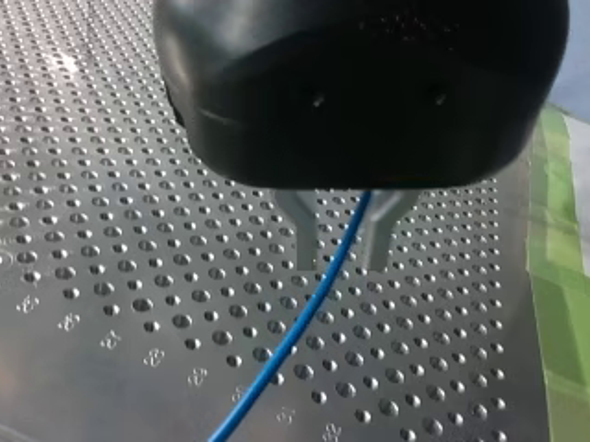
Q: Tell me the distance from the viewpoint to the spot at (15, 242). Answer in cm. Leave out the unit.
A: 27.4
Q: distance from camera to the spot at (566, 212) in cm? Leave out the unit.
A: 47.2
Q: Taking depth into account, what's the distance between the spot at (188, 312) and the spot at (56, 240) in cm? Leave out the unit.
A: 8.3
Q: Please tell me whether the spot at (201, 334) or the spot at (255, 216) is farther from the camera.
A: spot at (255, 216)
